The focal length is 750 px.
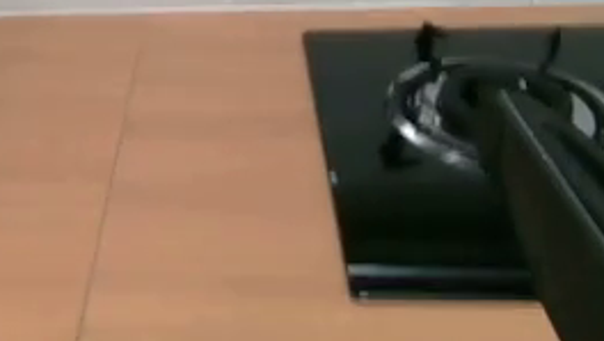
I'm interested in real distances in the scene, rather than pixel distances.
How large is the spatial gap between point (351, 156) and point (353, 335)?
0.632ft

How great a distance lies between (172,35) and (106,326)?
434 mm

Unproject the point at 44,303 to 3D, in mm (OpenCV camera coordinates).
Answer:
(-185, 97, 518)

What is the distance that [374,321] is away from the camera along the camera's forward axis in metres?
0.535

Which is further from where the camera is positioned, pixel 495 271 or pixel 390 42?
pixel 390 42

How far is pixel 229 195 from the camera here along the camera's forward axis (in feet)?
2.056

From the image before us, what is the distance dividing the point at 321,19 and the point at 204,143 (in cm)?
28.6

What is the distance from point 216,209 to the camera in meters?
0.612

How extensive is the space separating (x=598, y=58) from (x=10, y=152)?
1.967 ft

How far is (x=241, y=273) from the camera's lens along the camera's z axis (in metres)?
0.556

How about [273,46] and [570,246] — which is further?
[273,46]

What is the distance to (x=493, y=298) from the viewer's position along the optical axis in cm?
55.9

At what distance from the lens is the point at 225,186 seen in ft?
2.082

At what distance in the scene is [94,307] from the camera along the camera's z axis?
519 mm

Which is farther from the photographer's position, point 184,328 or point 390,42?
point 390,42

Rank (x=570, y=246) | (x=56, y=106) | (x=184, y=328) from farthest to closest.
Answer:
(x=56, y=106) → (x=184, y=328) → (x=570, y=246)

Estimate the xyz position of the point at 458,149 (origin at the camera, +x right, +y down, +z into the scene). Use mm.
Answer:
(131, -19, 689)

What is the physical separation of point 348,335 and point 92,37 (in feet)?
1.628

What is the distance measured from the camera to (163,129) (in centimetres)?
69.9

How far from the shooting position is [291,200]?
62.7 cm

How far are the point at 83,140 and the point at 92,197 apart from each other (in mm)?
88

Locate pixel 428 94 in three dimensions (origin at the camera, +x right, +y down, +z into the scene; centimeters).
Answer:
(11.5, -7.2, 73.9)

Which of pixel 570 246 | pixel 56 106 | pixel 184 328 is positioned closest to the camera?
pixel 570 246
